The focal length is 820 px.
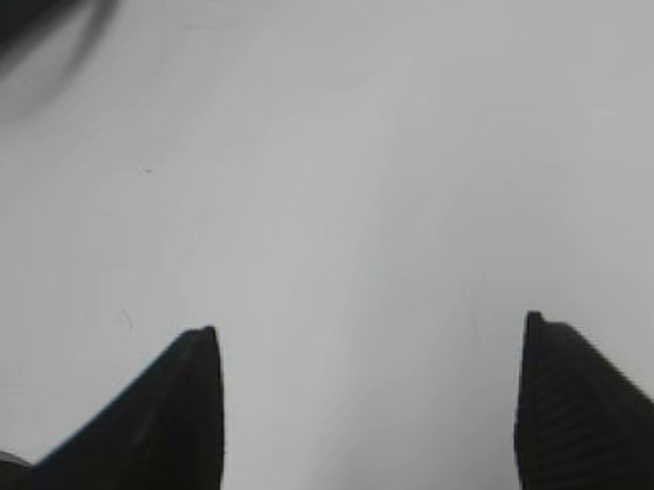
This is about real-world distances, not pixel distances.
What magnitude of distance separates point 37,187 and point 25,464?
0.443 ft

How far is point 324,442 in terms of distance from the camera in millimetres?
332

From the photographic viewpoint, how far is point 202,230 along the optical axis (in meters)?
0.389

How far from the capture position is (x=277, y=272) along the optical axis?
37.5 cm

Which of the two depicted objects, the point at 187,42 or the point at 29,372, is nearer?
the point at 29,372

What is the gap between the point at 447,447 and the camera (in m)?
0.328

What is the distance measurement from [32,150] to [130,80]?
63 millimetres

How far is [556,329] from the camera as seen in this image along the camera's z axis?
11.4cm

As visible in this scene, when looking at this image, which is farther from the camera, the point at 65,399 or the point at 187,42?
the point at 187,42

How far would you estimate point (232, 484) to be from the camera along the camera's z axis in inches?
12.81

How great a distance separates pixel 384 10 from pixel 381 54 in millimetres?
36

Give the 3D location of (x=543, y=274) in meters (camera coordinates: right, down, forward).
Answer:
(0.098, 0.013, 0.367)

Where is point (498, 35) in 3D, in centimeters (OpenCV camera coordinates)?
(9.6, -11.8, 45.2)

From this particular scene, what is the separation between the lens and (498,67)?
0.438m

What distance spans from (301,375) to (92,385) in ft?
0.282

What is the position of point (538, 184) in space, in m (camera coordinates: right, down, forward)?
(0.103, -0.030, 0.394)

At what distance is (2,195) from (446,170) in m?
0.214

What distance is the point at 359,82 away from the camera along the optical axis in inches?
17.20

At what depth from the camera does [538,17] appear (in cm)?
45.8

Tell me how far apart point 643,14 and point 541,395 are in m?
0.409

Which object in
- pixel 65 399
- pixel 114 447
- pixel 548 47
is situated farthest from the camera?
pixel 548 47

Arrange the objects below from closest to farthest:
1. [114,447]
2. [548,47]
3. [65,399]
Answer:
1. [114,447]
2. [65,399]
3. [548,47]

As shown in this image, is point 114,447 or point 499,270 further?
point 499,270
